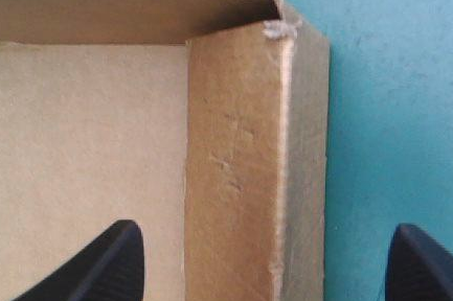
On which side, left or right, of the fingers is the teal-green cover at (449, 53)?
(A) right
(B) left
A

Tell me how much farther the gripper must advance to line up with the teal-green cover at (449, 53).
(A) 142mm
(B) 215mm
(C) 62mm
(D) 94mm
A

